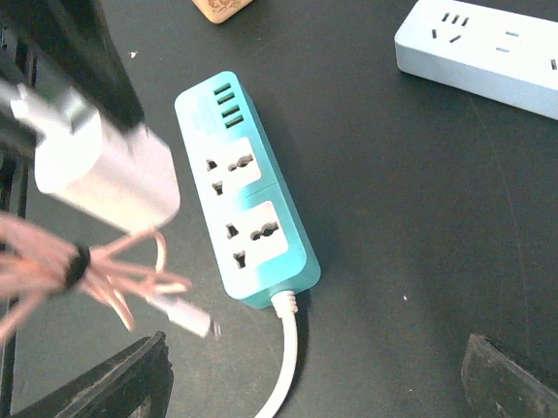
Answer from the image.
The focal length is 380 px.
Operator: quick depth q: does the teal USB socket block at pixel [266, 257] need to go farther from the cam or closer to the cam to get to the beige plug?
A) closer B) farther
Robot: B) farther
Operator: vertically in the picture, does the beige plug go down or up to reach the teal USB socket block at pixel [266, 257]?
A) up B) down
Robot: B) down
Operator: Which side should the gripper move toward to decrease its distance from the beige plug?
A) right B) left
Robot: B) left
